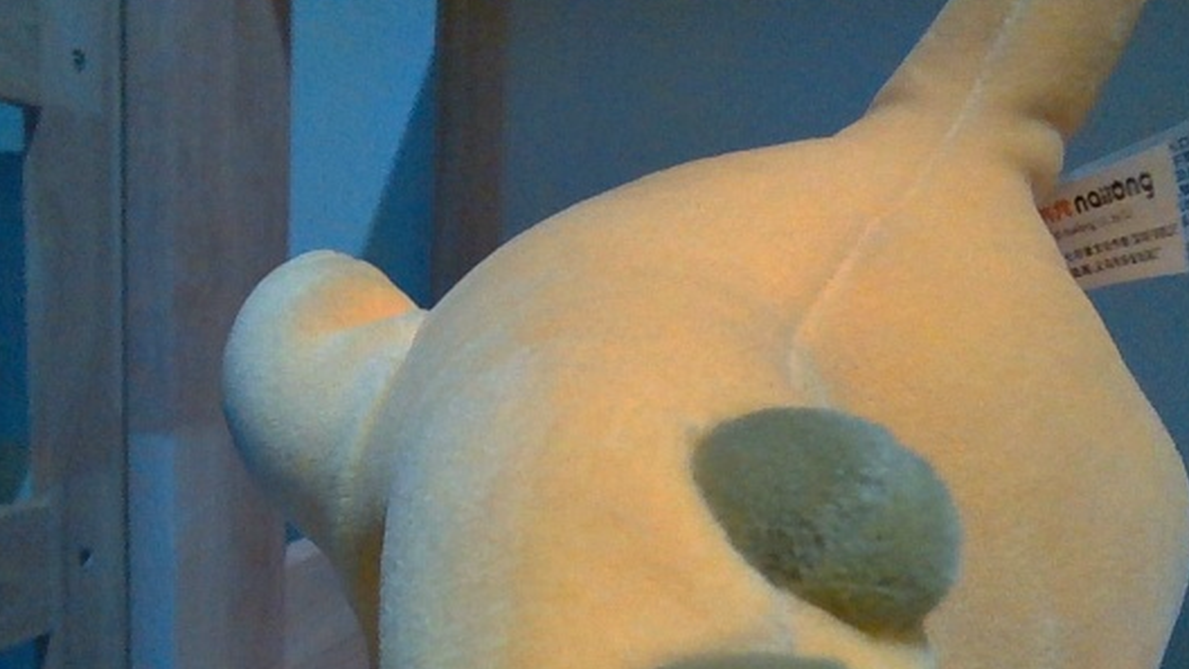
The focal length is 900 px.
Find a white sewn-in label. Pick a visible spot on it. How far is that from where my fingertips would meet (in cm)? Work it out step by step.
Where the fingertips would meet: pixel (604, 646), depth ≈ 10.0 cm
White sewn-in label: pixel (1145, 199), depth ≈ 16.3 cm
Forward = object depth - fingertip depth = 16.3 - 10.0 = 6.3 cm
Right of the fingertips ≈ 10.5 cm
Down from the fingertips ≈ -6.8 cm
Total distance = √(forward² + right² + down²) = √(6.3² + 10.5² + (-6.8)²) = 14.0 cm
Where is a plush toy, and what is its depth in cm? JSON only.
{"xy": [760, 568], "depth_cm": 6.7}
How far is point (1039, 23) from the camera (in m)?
0.155
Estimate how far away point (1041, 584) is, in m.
0.110
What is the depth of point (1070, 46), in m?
0.155
